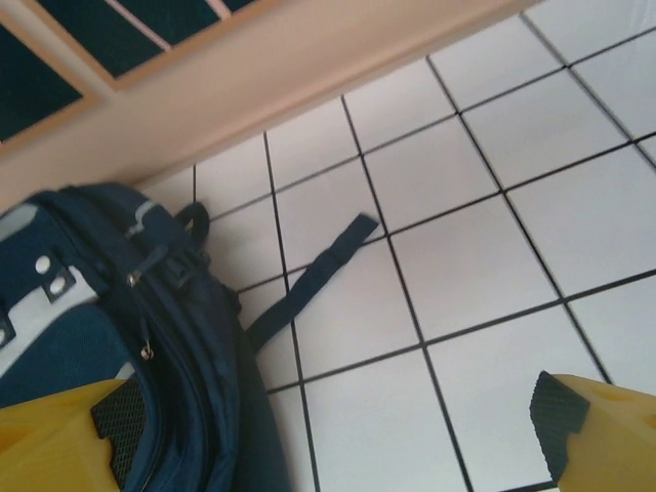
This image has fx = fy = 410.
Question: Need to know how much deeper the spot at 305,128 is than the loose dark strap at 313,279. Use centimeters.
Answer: 9.8

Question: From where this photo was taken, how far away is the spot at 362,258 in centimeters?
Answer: 34.9

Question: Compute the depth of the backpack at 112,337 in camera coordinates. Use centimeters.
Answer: 27.8

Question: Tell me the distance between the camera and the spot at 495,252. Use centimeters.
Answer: 30.8

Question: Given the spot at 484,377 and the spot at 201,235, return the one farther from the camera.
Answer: spot at 201,235

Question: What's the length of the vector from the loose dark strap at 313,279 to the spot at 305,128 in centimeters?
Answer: 19.0

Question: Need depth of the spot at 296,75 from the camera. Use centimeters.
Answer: 46.4

